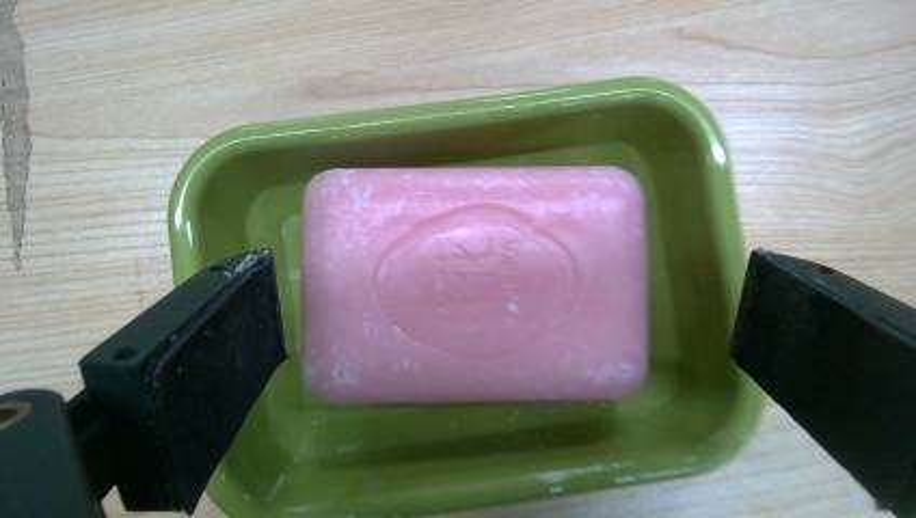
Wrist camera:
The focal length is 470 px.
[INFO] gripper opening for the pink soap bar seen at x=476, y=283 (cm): 5.1
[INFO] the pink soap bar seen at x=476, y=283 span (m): 0.075
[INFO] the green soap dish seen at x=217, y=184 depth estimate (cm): 11.1
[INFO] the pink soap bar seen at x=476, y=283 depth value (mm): 100
